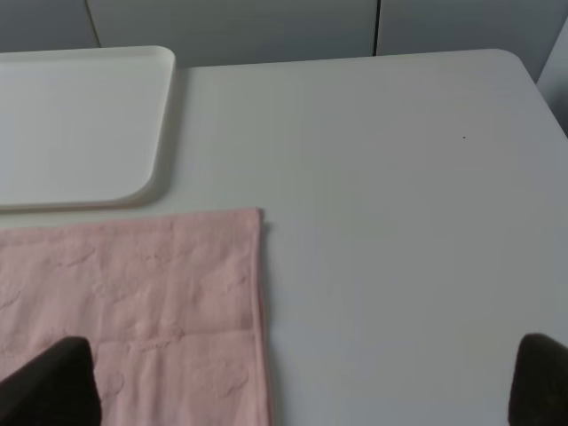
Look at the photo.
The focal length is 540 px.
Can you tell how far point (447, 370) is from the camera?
About 38.9 centimetres.

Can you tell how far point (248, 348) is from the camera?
About 39.7 centimetres.

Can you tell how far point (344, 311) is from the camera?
About 42.1 centimetres.

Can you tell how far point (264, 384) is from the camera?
About 37.5 centimetres.

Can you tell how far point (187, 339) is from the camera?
About 40.4 centimetres.

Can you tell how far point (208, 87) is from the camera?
About 61.5 centimetres.

